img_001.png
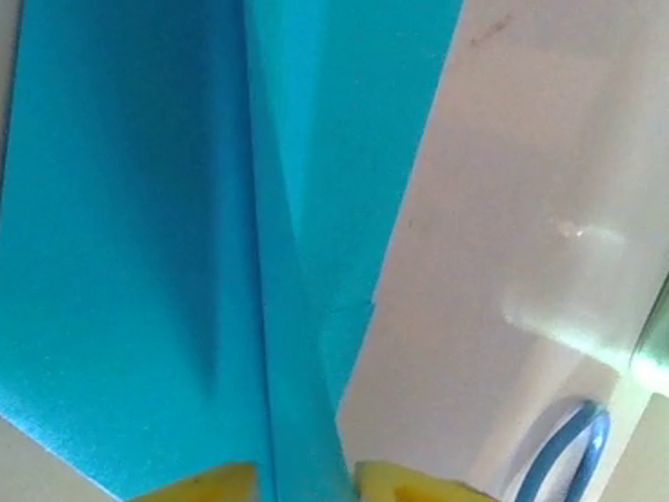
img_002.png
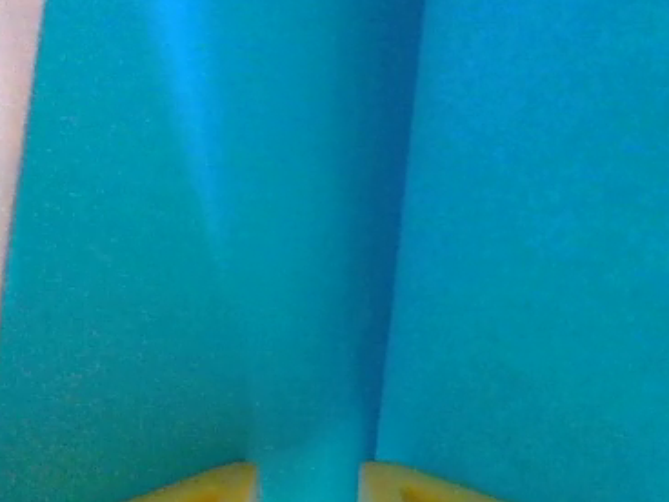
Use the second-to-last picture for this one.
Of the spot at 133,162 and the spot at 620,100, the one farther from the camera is the spot at 620,100.
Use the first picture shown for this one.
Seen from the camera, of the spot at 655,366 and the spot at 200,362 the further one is the spot at 655,366.
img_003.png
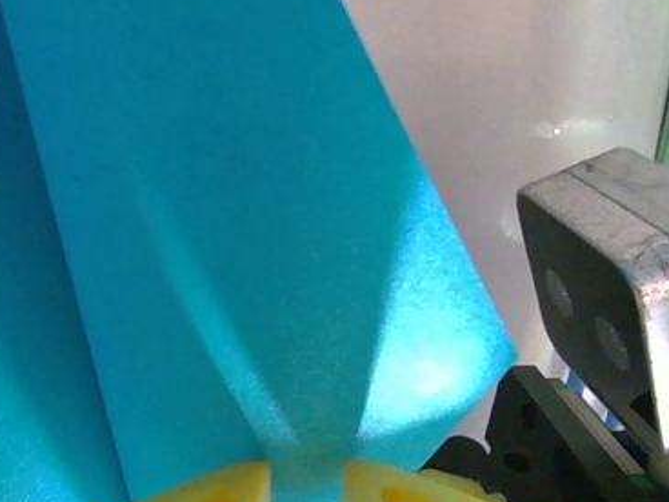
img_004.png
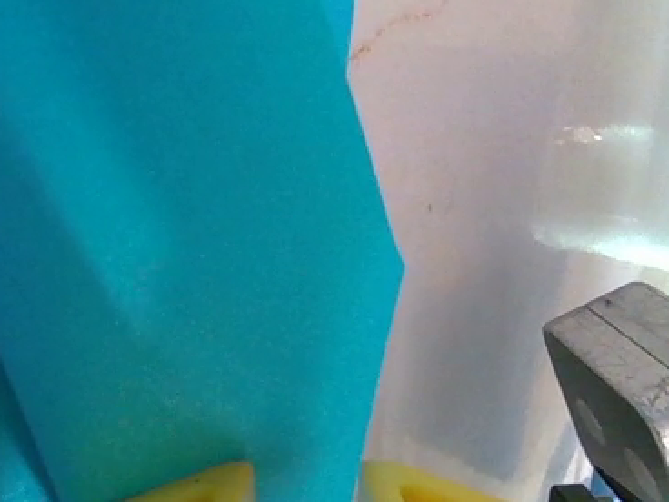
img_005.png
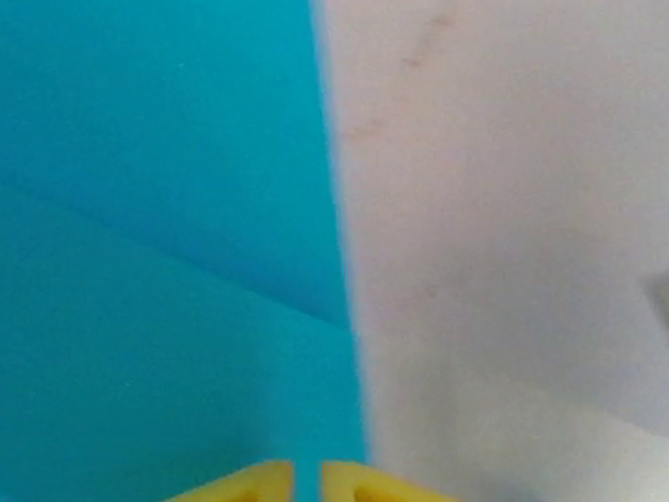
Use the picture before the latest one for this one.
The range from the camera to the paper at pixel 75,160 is 6.8 centimetres.
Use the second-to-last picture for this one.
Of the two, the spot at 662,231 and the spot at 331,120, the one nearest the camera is the spot at 331,120.
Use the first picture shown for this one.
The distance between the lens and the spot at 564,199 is 25.6 centimetres.
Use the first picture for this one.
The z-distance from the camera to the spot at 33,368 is 10.2 centimetres.
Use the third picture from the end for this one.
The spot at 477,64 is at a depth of 19.9 centimetres.
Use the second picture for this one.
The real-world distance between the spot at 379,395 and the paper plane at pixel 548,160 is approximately 4.1 centimetres.
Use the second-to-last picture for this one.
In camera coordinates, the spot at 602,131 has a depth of 23.0 centimetres.
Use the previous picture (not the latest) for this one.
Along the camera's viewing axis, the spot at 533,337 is 22.4 centimetres out.
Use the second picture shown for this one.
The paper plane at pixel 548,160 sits 7.1 centimetres from the camera.
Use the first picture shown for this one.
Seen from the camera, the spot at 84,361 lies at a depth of 10.7 centimetres.
